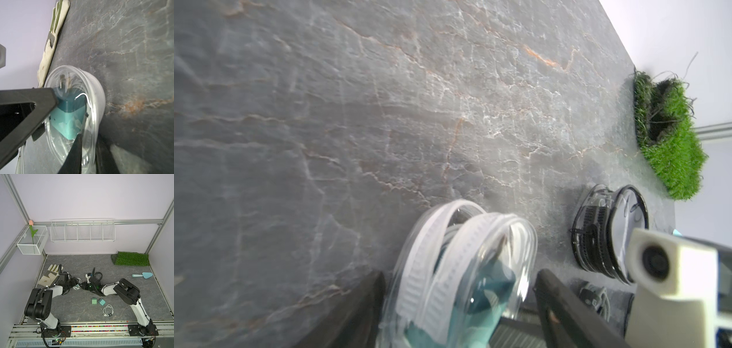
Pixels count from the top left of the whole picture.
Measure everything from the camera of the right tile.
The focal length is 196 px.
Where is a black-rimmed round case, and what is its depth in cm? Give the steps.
Pixel: (608, 228)
Edges: (597, 272), (621, 187)
Size in the image = √((621 - 597)² + (272 - 187)²) = 88 px
Actual size ≈ 8.6 cm
Depth = focal length × actual size / size in the image = 196 × 8.6 / 88 = 19.2 cm
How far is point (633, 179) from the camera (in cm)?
34.8
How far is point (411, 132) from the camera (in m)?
0.114
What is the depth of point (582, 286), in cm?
21.8
